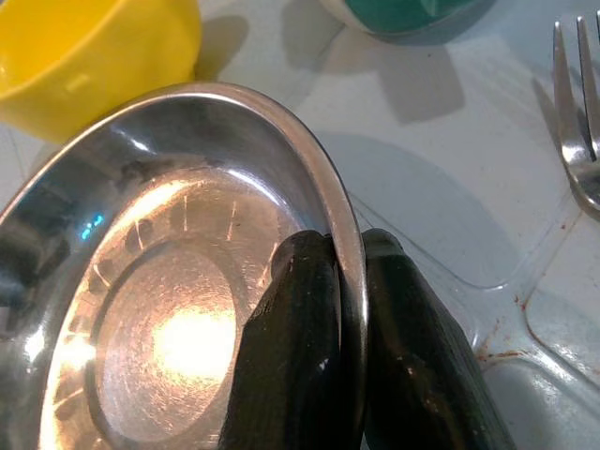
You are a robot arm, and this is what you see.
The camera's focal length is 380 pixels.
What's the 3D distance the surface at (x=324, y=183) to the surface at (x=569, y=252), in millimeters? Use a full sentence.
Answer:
The distance of the surface at (x=324, y=183) from the surface at (x=569, y=252) is about 78 millimetres.
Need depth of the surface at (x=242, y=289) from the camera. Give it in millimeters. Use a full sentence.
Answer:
From the lens, the surface at (x=242, y=289) is about 125 millimetres away.
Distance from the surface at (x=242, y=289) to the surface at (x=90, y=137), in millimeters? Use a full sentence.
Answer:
The real-world distance between the surface at (x=90, y=137) and the surface at (x=242, y=289) is approximately 90 millimetres.
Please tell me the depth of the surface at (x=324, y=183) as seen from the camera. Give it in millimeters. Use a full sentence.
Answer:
The estimated depth of the surface at (x=324, y=183) from the camera is 87 millimetres.
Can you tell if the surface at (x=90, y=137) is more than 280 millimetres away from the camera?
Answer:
no
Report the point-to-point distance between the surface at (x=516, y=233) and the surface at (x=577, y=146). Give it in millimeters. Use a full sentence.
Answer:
A straight line from the surface at (x=516, y=233) to the surface at (x=577, y=146) would be 32 millimetres long.
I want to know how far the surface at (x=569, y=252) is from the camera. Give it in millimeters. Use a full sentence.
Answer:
From where the picture was taken, the surface at (x=569, y=252) is about 109 millimetres away.
